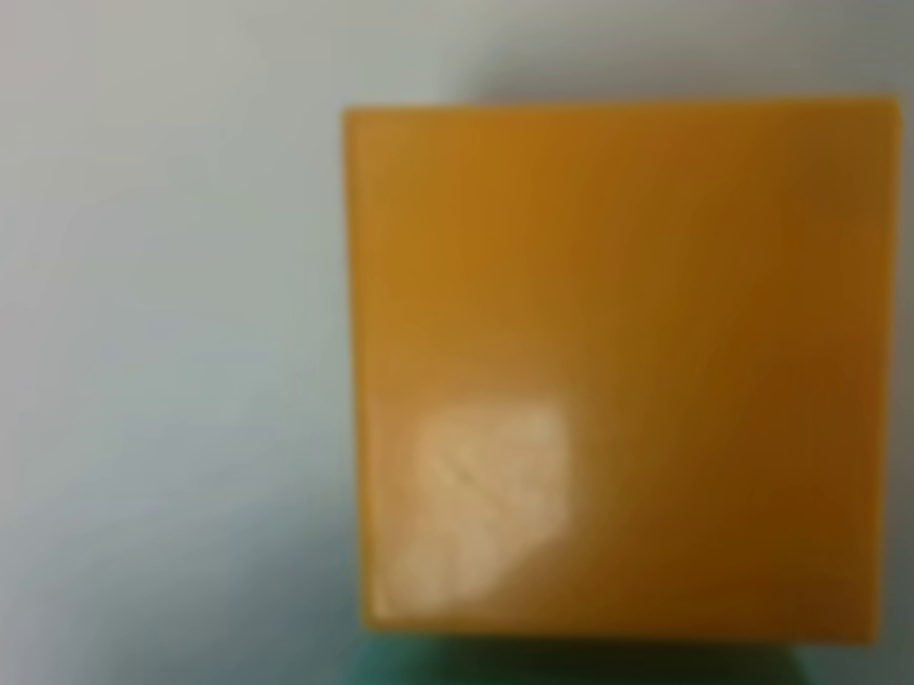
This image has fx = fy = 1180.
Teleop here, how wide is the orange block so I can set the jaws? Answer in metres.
roughly 0.043 m
